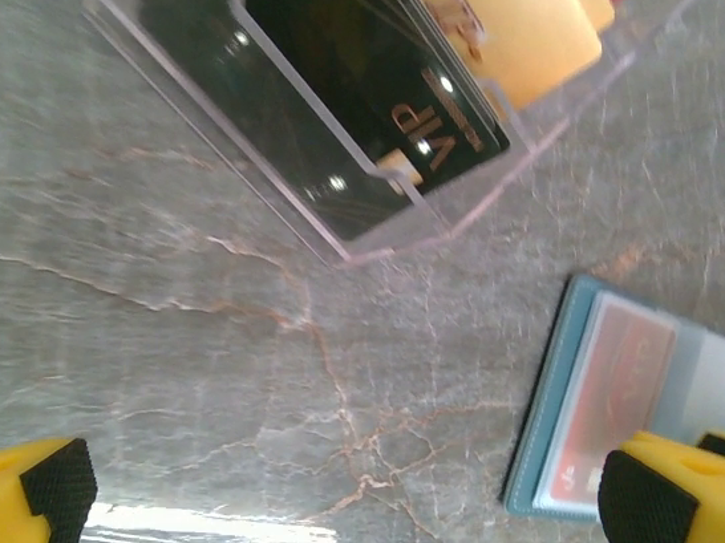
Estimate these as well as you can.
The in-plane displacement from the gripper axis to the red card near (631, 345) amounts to 12.5cm to the right and 5.7cm down.
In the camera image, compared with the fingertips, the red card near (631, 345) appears higher.
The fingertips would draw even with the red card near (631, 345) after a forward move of 12.4cm.
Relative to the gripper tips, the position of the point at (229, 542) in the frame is lower.
